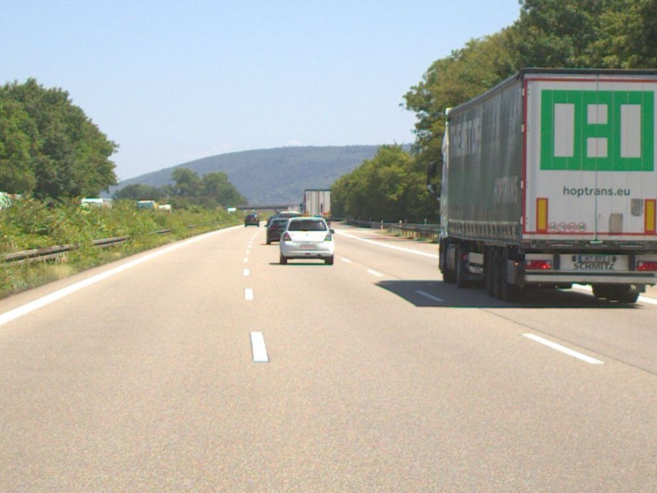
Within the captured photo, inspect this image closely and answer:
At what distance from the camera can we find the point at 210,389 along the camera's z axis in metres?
19.7

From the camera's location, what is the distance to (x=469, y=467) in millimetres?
13935

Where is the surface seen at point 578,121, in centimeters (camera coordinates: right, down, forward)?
(409, -201, 3738)

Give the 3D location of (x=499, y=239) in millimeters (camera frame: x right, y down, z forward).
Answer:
(3481, -147, 46561)

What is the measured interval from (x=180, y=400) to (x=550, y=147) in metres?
18.9

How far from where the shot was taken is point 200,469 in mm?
13730

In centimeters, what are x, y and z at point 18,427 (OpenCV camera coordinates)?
(-222, 129, 1636)

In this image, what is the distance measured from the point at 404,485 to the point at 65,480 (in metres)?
1.94

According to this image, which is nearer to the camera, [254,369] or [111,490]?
[111,490]

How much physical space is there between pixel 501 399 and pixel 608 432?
2.99 m

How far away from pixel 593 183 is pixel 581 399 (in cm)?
1844

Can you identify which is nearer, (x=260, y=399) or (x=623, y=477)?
(x=623, y=477)

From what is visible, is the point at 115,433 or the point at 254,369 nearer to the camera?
the point at 115,433

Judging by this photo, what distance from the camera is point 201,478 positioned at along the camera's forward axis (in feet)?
43.4

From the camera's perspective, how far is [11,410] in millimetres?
17746

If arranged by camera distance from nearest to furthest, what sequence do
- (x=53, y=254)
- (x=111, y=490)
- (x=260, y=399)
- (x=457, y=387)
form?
(x=111, y=490) → (x=260, y=399) → (x=457, y=387) → (x=53, y=254)

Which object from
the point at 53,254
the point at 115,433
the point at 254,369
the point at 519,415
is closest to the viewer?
the point at 115,433

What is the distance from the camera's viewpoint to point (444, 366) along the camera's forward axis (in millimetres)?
23127

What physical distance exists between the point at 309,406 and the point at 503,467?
14.3 feet

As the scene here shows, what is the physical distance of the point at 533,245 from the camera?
3982 cm

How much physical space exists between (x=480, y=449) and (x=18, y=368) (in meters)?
8.34

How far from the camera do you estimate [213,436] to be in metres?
15.8

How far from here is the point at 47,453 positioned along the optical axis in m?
14.6
